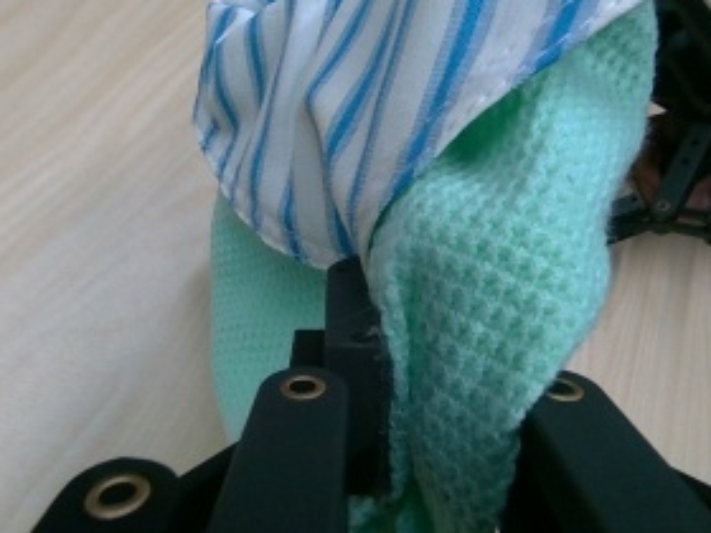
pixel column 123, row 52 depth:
25.2 centimeters
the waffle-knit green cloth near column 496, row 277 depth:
7.2 centimeters
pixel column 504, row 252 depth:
7.2 centimeters
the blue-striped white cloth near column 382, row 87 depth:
9.0 centimeters
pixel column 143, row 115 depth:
23.7 centimeters
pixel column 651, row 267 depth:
28.9 centimeters
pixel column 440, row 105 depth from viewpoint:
8.1 centimeters
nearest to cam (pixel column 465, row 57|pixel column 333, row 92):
pixel column 465, row 57
